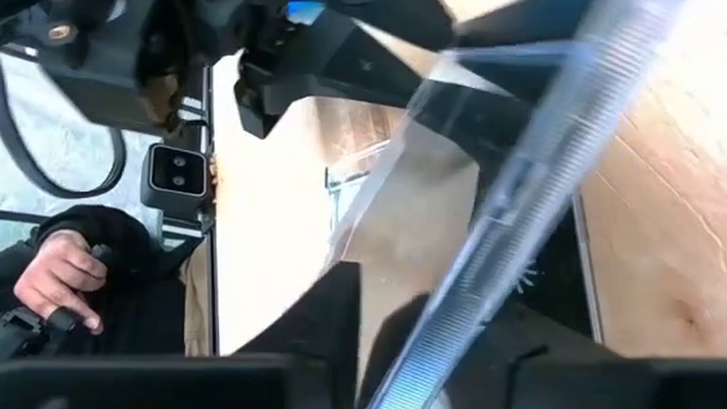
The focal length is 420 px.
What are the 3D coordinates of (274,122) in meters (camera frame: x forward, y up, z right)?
(0.230, 0.046, -0.050)

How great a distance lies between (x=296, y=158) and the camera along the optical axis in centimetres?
25.9

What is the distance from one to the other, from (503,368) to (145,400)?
5.0 centimetres

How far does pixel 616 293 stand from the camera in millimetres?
123

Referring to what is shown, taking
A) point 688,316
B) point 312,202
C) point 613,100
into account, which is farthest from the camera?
point 312,202

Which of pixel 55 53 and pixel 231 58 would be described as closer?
pixel 55 53

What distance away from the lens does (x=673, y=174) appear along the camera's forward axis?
0.119m

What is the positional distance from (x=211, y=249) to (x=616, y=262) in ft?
0.907

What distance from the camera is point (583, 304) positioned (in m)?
0.126

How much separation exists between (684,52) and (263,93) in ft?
0.544

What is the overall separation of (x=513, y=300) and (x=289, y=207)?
0.190 m

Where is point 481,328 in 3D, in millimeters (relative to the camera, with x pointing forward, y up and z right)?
(72, -21, 20)

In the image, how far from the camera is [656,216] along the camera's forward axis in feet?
0.393

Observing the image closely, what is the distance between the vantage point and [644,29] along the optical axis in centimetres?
5.8

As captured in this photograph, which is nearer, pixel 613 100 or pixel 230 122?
pixel 613 100

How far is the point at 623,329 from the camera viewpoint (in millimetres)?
120

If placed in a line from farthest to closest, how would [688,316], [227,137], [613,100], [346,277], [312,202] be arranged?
[227,137]
[312,202]
[688,316]
[346,277]
[613,100]

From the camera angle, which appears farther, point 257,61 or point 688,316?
point 257,61

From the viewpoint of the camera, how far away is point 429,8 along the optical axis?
0.503 ft

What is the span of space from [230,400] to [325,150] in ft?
0.685

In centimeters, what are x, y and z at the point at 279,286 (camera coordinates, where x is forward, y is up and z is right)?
(24.6, -4.8, -5.0)

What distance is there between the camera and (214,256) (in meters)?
0.316
